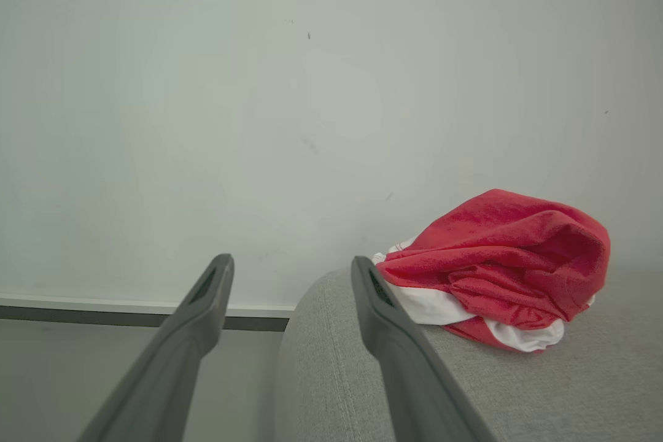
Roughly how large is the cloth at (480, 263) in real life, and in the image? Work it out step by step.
Actual size ~ 17.9 cm
Edges: (397, 245), (597, 290)
Size in the image = sqrt((597 - 397)**2 + (290 - 245)**2) = 205 px
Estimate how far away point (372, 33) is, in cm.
44.3
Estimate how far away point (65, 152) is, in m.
0.50
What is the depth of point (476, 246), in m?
0.24
